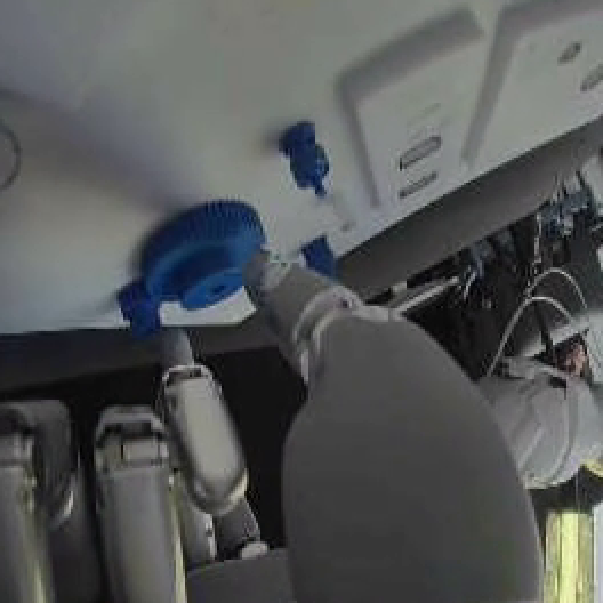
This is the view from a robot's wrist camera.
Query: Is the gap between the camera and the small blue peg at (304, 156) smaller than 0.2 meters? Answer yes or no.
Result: yes
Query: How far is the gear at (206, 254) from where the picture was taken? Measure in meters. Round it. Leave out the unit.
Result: 0.13
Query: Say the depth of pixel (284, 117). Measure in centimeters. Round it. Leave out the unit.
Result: 10
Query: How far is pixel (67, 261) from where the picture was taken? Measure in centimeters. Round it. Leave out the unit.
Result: 10
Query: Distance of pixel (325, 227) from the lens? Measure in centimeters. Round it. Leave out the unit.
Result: 21
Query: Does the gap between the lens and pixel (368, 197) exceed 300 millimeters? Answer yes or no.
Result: no
